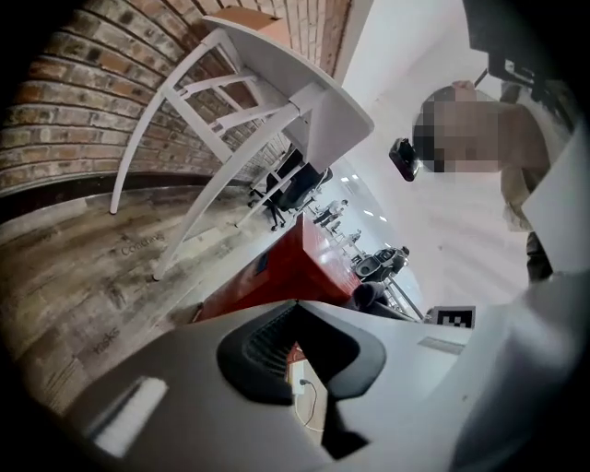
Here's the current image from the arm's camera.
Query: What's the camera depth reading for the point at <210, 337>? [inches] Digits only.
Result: 2.2
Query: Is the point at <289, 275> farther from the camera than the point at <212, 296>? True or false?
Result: false
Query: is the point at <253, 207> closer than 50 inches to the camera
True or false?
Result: true
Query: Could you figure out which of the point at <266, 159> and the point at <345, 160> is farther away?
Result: point at <345, 160>
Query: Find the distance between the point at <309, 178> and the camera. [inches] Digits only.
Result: 50.2
